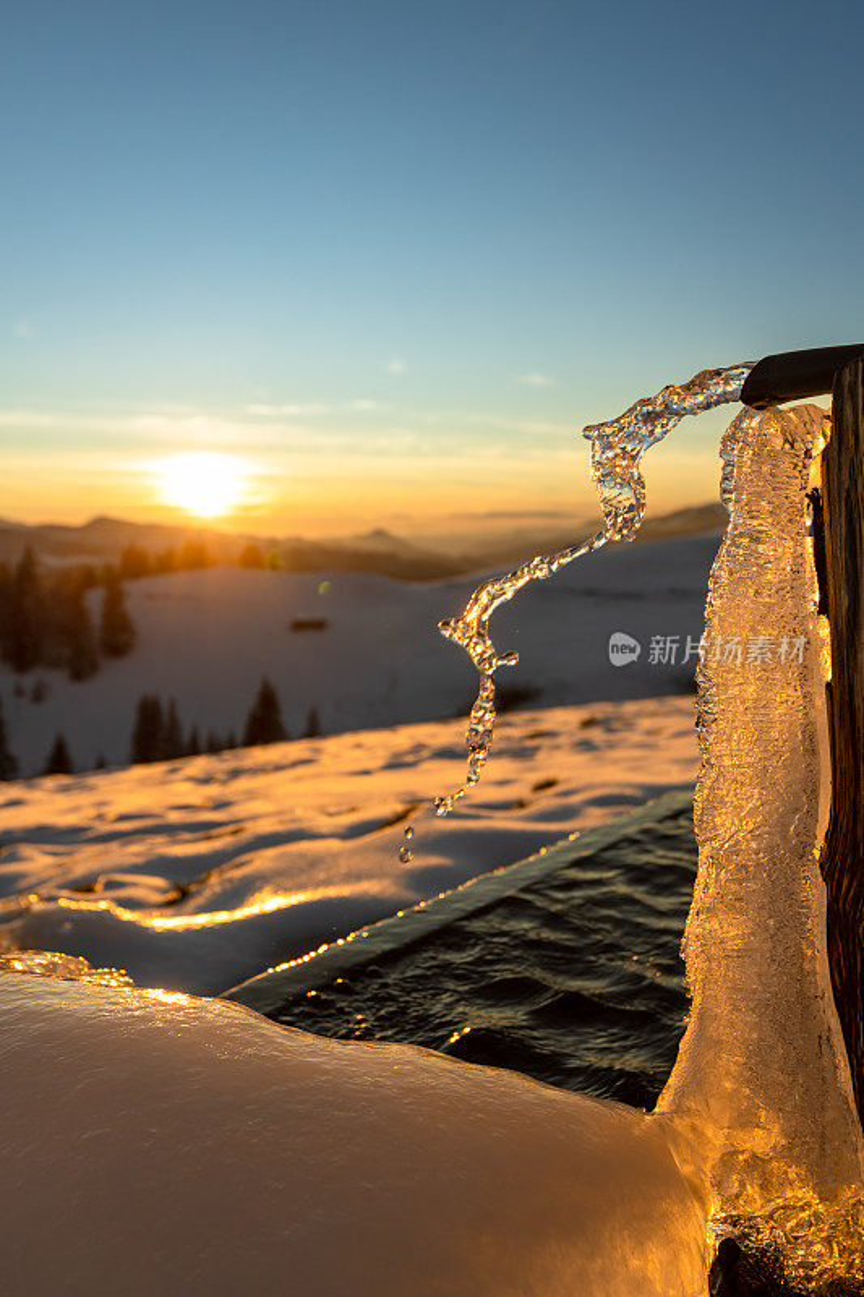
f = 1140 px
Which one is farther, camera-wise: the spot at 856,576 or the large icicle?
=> the large icicle
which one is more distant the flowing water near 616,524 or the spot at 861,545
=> the flowing water near 616,524
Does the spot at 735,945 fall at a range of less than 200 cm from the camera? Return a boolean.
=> true
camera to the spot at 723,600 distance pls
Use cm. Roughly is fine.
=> roughly 93 cm
